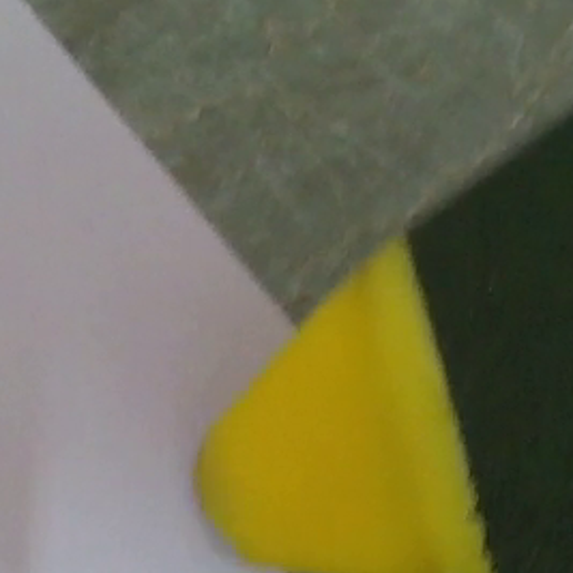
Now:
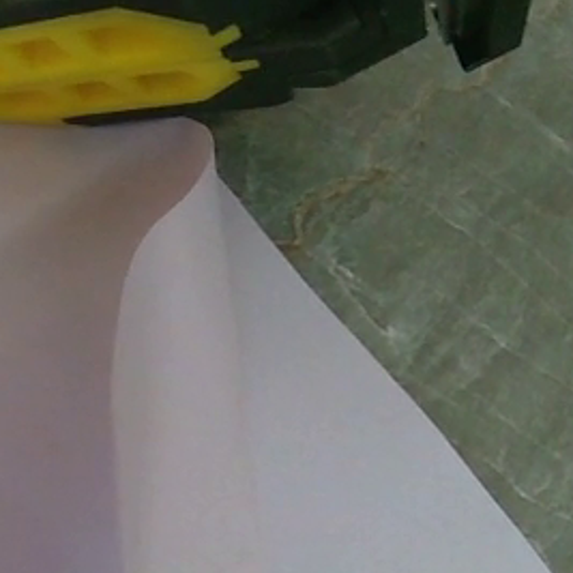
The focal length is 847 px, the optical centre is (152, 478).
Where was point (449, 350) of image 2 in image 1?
hidden
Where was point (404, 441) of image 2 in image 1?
hidden
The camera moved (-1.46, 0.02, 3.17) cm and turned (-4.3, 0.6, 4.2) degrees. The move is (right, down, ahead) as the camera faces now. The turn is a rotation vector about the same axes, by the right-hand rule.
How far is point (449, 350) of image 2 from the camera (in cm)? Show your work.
Match in image 1: hidden, so can't triangulate
Depth by eye ≈ 15.4 cm
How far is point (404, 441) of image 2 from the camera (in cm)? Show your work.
Match in image 1: hidden, so can't triangulate
Depth by eye ≈ 14.3 cm
